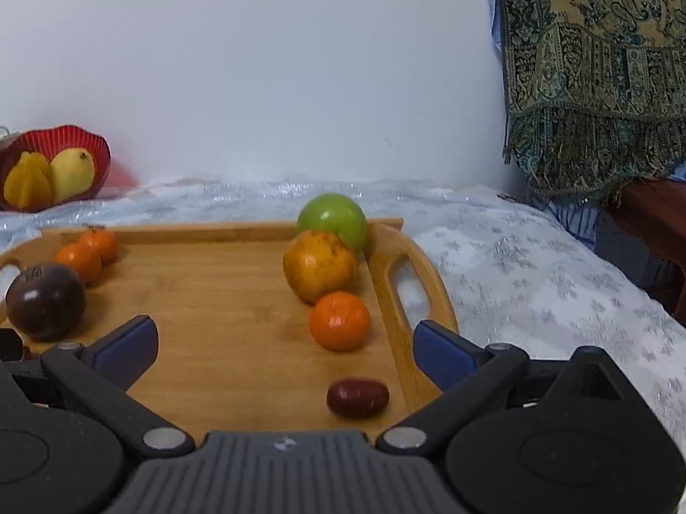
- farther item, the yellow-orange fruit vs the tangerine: The yellow-orange fruit
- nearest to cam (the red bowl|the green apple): The green apple
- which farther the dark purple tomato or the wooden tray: The wooden tray
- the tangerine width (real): 0.04 m
